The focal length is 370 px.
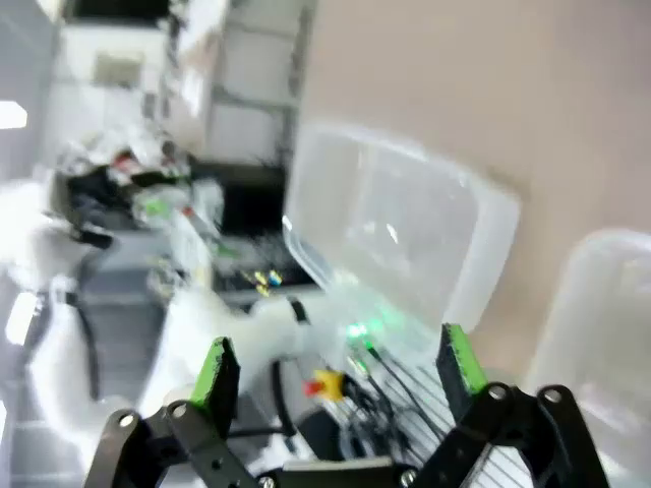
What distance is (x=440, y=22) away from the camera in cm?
41.4

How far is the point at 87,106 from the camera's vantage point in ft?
11.291

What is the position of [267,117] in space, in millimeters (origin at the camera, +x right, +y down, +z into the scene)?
(-403, -911, 2382)

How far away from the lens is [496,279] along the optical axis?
373 mm

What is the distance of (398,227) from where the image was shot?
50.7cm

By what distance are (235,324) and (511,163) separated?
49.8 centimetres

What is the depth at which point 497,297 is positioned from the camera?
1.221ft

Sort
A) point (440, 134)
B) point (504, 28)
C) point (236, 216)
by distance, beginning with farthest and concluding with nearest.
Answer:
point (236, 216) > point (440, 134) > point (504, 28)

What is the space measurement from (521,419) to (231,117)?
8.105ft

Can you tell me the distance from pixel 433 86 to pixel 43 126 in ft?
15.055

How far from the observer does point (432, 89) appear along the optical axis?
0.440 m

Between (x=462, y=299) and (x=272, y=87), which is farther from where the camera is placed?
(x=272, y=87)

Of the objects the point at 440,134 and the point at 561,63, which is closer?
the point at 561,63

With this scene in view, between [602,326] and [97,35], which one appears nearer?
[602,326]

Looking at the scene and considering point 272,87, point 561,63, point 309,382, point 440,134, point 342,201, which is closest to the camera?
point 561,63

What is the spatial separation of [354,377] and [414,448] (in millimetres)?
205

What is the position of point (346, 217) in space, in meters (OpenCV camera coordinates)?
(0.033, -0.057, 0.613)

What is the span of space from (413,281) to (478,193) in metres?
0.151

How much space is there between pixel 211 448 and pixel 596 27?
430mm

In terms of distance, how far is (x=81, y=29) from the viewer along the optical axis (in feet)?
9.687

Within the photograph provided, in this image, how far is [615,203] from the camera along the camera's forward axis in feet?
0.842

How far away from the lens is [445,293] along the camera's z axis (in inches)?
17.22

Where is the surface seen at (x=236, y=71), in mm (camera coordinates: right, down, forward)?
(-595, -1190, 2201)
